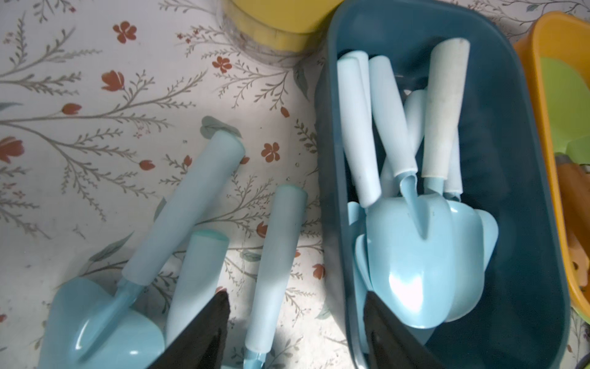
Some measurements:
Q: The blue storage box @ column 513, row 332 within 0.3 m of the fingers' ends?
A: yes
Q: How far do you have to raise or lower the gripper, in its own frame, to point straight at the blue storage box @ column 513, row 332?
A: down by 0.069 m
